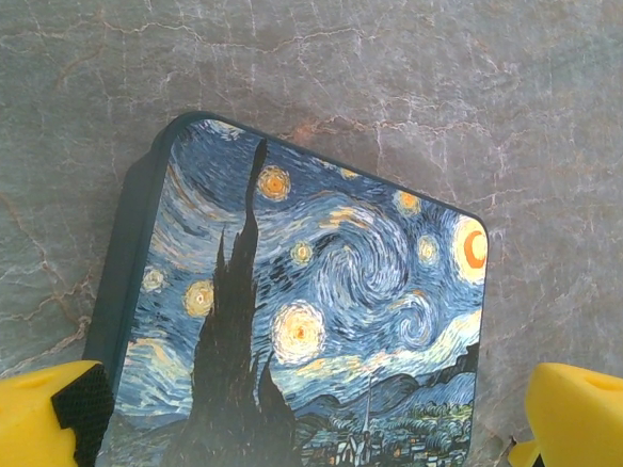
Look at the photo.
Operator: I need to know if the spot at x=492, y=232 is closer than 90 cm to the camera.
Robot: yes
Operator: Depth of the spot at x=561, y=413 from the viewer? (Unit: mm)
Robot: About 83 mm from the camera.
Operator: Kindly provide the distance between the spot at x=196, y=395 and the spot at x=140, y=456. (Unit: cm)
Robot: 2.2 cm
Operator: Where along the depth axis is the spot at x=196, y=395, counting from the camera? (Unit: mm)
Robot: Estimated at 132 mm.
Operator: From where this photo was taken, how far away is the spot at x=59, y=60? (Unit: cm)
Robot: 17.7 cm.
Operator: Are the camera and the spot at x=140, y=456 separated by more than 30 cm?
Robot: no
